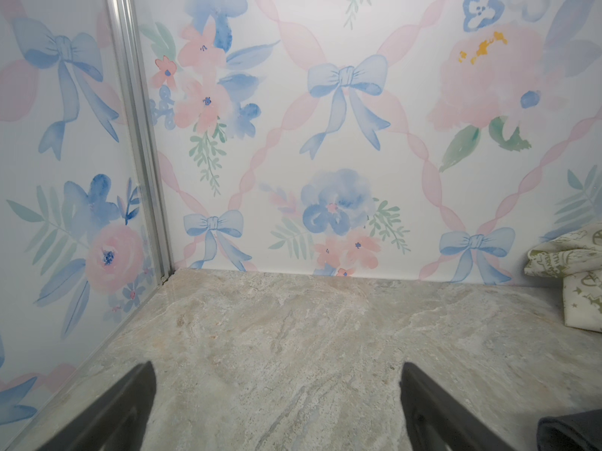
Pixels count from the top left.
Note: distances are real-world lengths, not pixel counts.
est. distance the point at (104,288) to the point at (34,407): 170 millimeters
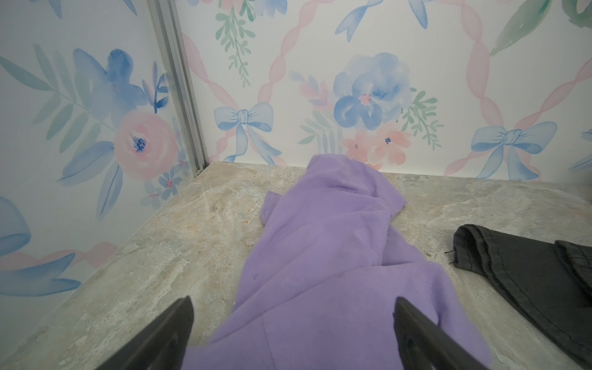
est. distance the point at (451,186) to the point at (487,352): 336 millimeters
